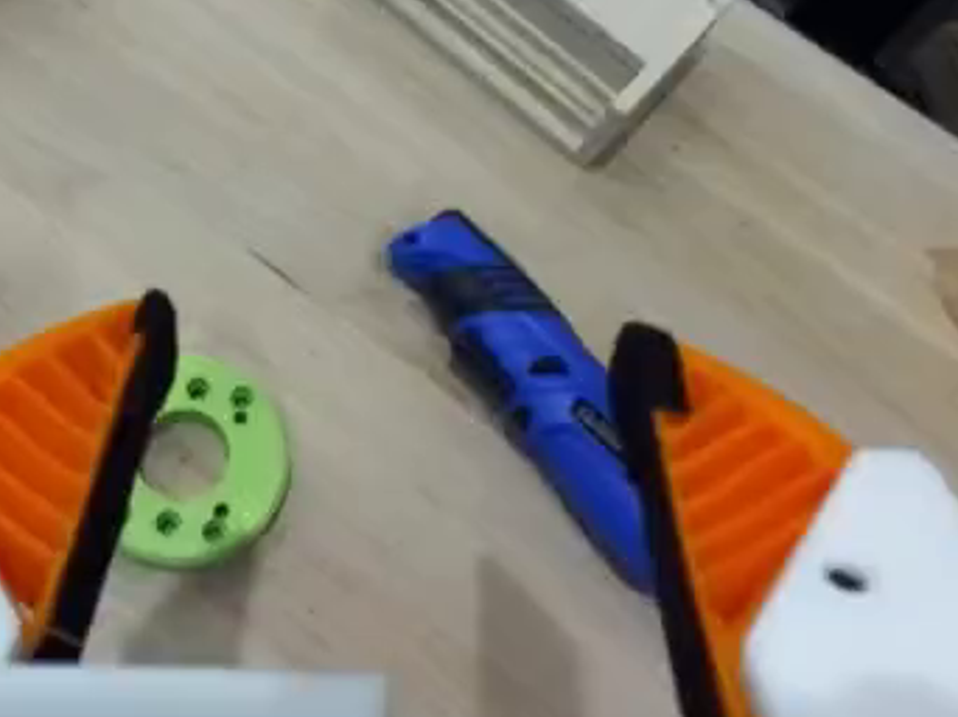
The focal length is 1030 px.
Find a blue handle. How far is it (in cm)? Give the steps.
Pixel: (522, 357)
Endpoints: (505, 427), (594, 358)
Apparent size = √((594 − 505)² + (427 − 358)²) = 113 px
Actual size ≈ 4.9 cm
Distance = focal length × actual size / apparent size = 1030 × 4.9 / 113 = 44.7 cm
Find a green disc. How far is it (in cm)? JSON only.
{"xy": [180, 533], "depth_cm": 40.9}
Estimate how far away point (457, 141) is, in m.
0.528
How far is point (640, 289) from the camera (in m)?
0.512
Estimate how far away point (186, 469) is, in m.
0.437
